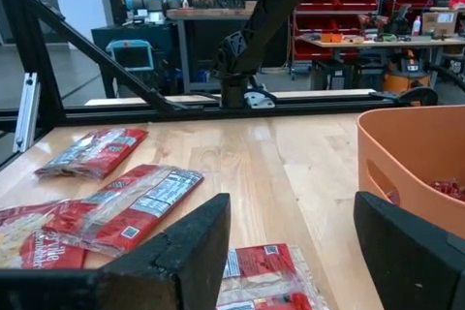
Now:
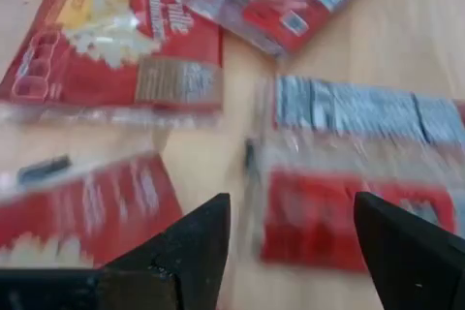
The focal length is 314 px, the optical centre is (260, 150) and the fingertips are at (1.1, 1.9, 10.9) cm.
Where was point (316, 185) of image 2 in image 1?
out of view
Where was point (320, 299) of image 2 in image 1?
out of view
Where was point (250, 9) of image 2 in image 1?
[101, 232]
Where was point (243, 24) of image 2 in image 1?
[97, 243]
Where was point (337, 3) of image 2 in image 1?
[163, 210]
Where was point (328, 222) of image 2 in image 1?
out of view
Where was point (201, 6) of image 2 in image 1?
[70, 239]
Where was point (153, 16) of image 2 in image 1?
[35, 256]
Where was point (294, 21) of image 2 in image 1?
[130, 231]
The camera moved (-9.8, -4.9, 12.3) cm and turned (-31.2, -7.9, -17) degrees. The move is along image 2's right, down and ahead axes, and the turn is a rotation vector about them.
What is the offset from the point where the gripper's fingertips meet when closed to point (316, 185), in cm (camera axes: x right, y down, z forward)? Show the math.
In image 1: out of view, so can't triangulate
Estimated depth ≈ 13.8 cm
Right of the camera = (x - centre x) * depth / focal length = (316 - 260) * 13.8 / 314 = 2.5 cm
Down from the camera = (y - centre y) * depth / focal length = (185 - 150) * 13.8 / 314 = 1.5 cm
From the fingertips = (right, down, depth) - fingertips = (2.5, 1.5, 13.8) - (1.1, 1.9, 10.9) = (1.4, -0.4, 2.9) cm
If I closed now, would that point be between the fingertips? no
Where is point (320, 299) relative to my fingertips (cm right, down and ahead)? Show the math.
In image 1: out of view, so can't triangulate
Estimated depth ≈ 12.5 cm
Right of the camera = (x - centre x) * depth / focal length = (320 - 260) * 12.5 / 314 = 2.4 cm
Down from the camera = (y - centre y) * depth / focal length = (299 - 150) * 12.5 / 314 = 5.9 cm
From the fingertips = (right, down, depth) - fingertips = (2.4, 5.9, 12.5) - (1.1, 1.9, 10.9) = (1.3, 4.0, 1.6) cm
If I closed now, would that point be between the fingertips? no
